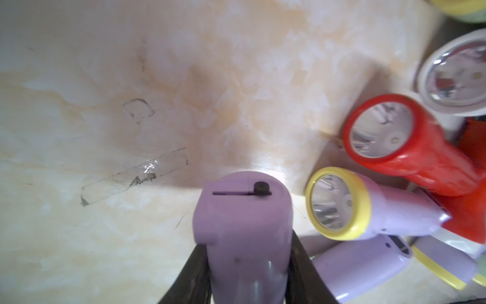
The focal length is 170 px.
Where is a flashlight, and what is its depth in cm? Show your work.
Location: (393, 140)
Edge pixels: (403, 176), (427, 111)
Size in the image = √((427 − 403)² + (176 − 111)²) = 69 px
Physical size ≈ 3.8 cm
Distance = focal length × physical size / size in the image = 170 × 3.8 / 69 = 9.4 cm
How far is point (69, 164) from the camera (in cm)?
9.6
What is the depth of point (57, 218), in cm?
10.5
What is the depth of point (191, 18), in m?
0.086
